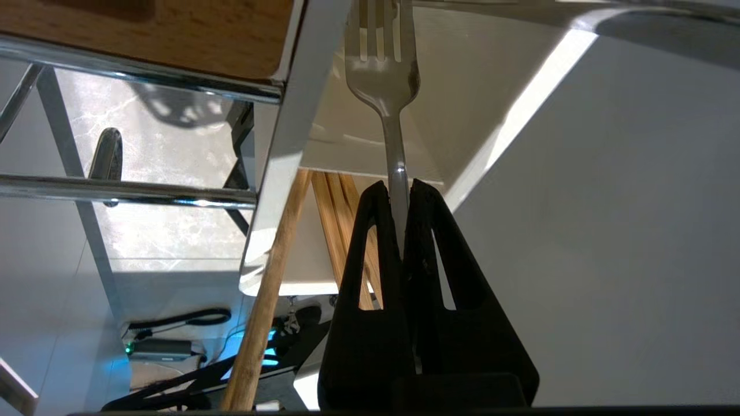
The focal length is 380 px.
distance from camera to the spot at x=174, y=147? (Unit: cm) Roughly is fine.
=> 83 cm
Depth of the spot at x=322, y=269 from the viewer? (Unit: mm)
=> 191 mm
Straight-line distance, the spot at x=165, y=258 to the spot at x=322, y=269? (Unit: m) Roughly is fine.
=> 1.13 m
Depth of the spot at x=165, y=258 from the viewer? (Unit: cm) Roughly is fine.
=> 114 cm
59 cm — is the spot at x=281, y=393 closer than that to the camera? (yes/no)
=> Yes
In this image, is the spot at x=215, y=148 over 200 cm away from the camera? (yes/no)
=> No
